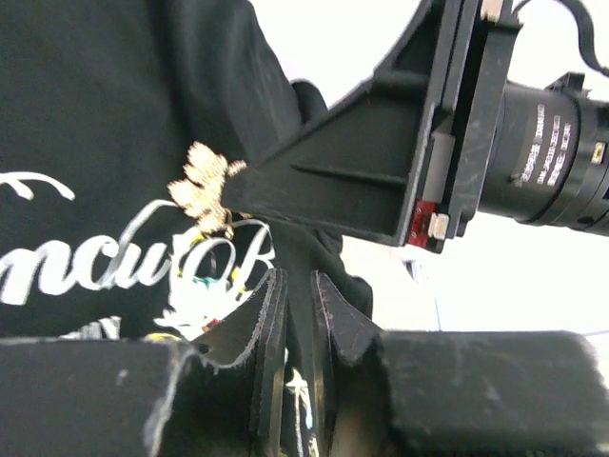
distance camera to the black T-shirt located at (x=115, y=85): 15 cm.
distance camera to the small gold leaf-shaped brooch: 18 cm.
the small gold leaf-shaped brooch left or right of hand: Left.
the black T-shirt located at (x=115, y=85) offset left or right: 8 cm left.
